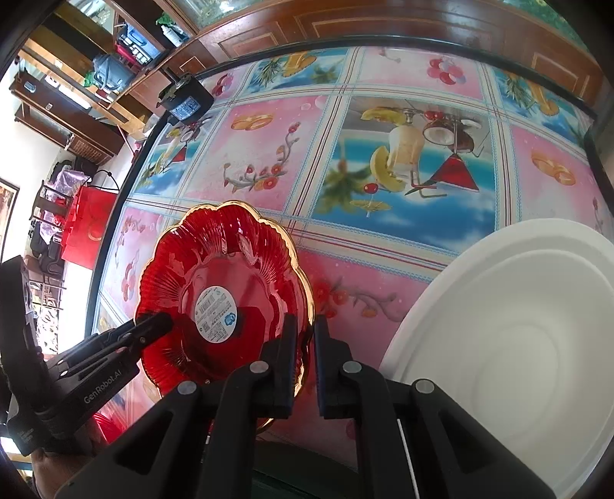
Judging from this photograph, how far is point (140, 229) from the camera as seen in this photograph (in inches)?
9.31

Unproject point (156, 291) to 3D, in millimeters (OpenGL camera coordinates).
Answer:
(-123, -26, -166)

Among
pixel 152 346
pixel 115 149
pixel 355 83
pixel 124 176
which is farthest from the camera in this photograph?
pixel 115 149

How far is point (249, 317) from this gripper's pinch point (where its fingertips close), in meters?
0.045

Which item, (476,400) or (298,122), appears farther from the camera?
(298,122)

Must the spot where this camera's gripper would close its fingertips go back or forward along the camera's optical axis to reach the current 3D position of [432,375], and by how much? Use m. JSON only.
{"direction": "back", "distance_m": 0.024}

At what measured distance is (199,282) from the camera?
0.570ft

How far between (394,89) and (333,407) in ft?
0.756

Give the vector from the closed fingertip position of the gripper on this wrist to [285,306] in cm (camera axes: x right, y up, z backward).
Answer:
(-1.3, 0.8, -1.1)

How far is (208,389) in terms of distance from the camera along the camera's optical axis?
67 mm

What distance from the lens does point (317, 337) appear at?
3.74 inches

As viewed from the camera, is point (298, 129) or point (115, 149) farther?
point (115, 149)

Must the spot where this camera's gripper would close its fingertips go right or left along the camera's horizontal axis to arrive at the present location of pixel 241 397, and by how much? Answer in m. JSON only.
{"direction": "left", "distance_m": 0.020}

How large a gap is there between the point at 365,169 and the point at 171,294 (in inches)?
7.02

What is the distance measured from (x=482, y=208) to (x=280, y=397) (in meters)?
0.153

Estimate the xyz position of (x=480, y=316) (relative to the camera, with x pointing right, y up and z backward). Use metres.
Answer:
(0.095, -0.030, -0.100)

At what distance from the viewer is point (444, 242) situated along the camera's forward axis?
124 mm

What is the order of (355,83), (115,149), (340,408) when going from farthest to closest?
(115,149)
(355,83)
(340,408)

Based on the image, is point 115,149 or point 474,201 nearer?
point 474,201

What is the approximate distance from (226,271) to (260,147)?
0.113 meters

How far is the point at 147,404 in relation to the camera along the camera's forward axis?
0.176 m

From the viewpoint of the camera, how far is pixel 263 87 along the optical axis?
0.730 feet

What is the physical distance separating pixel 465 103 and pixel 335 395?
228 mm

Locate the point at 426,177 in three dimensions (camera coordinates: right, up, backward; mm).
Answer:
(81, 55, -136)

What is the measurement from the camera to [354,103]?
17.0 cm

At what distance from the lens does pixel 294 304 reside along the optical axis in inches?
5.07

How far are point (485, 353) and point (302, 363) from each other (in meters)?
0.104
